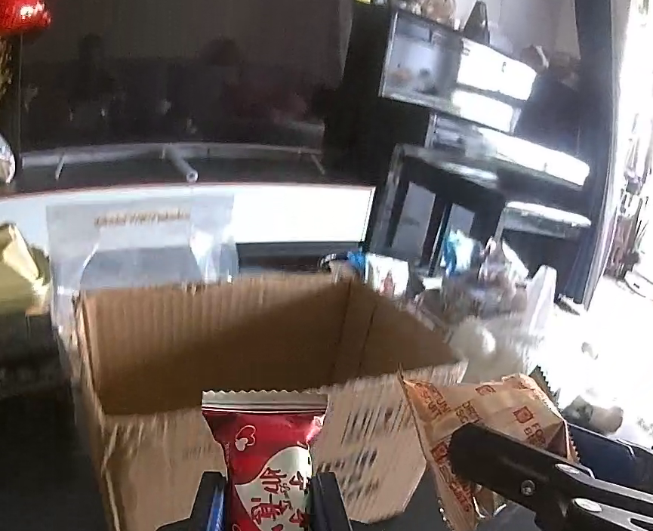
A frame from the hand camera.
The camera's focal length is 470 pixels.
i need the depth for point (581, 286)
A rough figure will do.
Point (581, 286) sits about 210 cm away.
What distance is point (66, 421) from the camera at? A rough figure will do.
Point (66, 421) sits about 34 cm away.
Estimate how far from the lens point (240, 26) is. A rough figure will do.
The depth is 148 cm.
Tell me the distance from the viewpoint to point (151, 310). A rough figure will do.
Depth: 32 cm.
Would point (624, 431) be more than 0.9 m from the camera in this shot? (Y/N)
N
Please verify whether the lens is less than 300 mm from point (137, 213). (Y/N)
N
